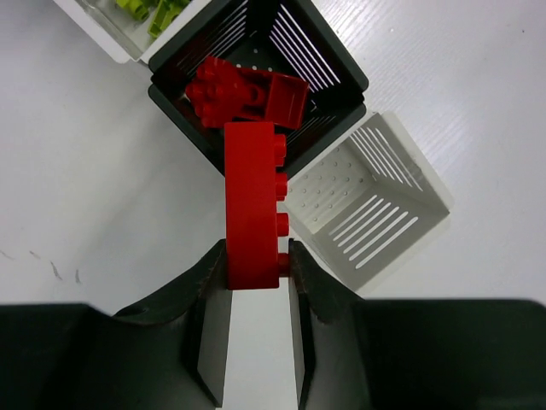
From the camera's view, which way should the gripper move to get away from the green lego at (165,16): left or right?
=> Right
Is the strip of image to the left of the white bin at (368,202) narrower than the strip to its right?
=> No
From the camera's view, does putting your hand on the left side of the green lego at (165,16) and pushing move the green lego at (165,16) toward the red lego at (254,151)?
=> Yes
